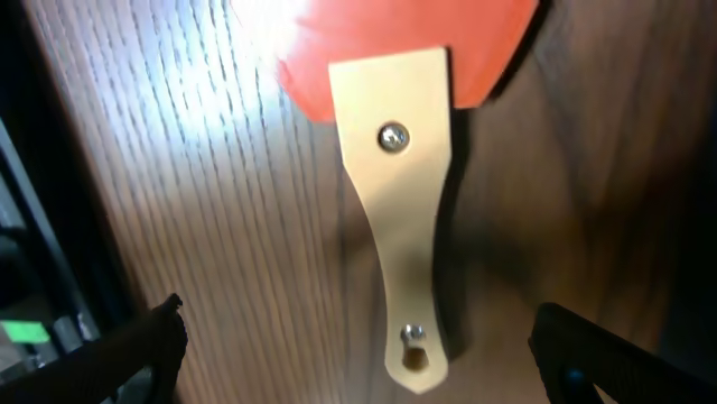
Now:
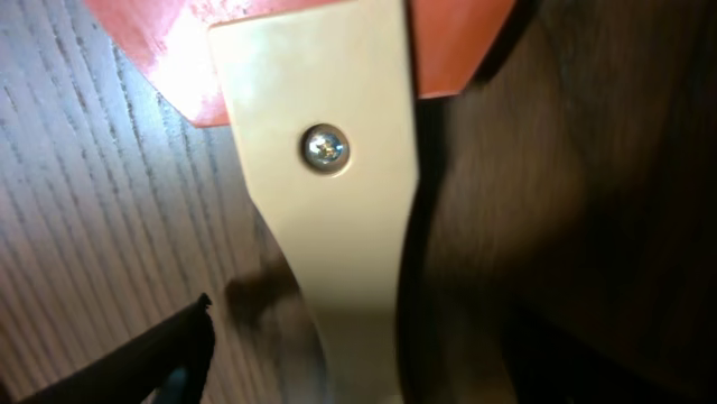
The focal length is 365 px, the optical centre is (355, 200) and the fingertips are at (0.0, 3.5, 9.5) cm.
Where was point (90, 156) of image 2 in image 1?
[230, 139]
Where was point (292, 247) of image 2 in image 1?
[369, 200]
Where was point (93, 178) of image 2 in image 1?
[230, 155]
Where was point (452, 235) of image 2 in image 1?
[472, 200]
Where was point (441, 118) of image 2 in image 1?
[467, 122]
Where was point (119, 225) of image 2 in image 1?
[243, 187]
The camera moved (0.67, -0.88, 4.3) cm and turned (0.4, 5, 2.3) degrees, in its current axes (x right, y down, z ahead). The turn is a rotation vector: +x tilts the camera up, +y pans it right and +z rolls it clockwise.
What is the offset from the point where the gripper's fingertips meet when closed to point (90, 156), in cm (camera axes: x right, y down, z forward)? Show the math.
Match in image 1: (230, 139)
Lens distortion: small
Corrected for the turn = (230, 139) rotated by (-0.4, -5, -2.3) degrees = (191, 145)
Shift in x = 191 - 90 = 101 px
Pixels from centre = 191 - 355 = -164 px
Depth = (focal length * move right - pixels from centre * move ahead) / shift = (365 * 0.67 - (-164) * 4.3) / 101 = (244.55 - (-705.2)) / 101 = 949.75 / 101 = 9.4 cm
Right of the camera = (x - centre x) * depth / focal length = (90 - 355) * 9.4 / 365 = -6.8 cm
Down from the camera = (y - centre y) * depth / focal length = (156 - 200) * 9.4 / 365 = -1.1 cm
Offset = (right, down, depth) - fingertips = (-6.8, -1.1, 9.4) - (0.0, 3.5, 9.5) = (-6.8, -4.6, -0.1) cm
Between the fingers? no
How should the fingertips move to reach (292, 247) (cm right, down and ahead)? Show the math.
Match in image 1: (369, 200)
Lens distortion: small
Corrected for the turn = (369, 200) rotated by (-0.4, -5, -2.3) degrees = (337, 203)
Shift in x = 337 - 292 = 45 px
Pixels from centre = 337 - 355 = -18 px
Depth = (focal length * move right - pixels from centre * move ahead) / shift = (365 * 0.67 - (-18) * 4.3) / 45 = (244.55 - (-77.4)) / 45 = 321.95 / 45 = 7.2 cm
Right of the camera = (x - centre x) * depth / focal length = (292 - 355) * 7.2 / 365 = -1.2 cm
Down from the camera = (y - centre y) * depth / focal length = (247 - 200) * 7.2 / 365 = 0.9 cm
Offset = (right, down, depth) - fingertips = (-1.2, 0.9, 7.2) - (0.0, 3.5, 9.5) = (-1.2, -2.6, -2.3) cm
Between the fingers? no
